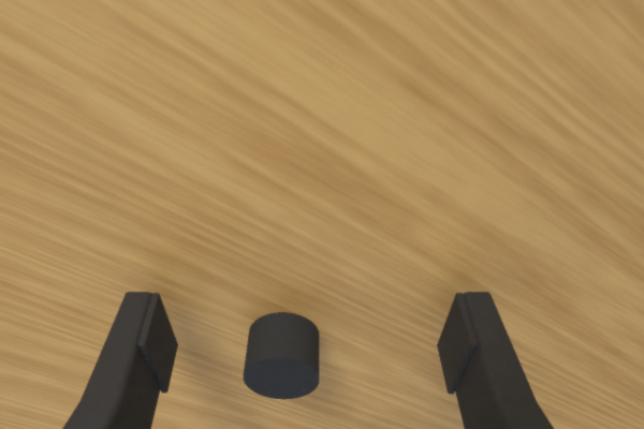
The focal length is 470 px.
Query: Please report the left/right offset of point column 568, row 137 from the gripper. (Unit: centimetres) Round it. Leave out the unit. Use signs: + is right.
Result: 5
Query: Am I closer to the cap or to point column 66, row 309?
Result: cap
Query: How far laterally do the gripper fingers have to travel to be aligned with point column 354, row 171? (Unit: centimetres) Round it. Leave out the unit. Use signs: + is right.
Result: 1
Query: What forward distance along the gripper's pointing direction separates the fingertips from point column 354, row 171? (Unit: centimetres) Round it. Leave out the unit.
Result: 1
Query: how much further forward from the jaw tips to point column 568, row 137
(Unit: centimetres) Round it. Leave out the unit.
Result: 1
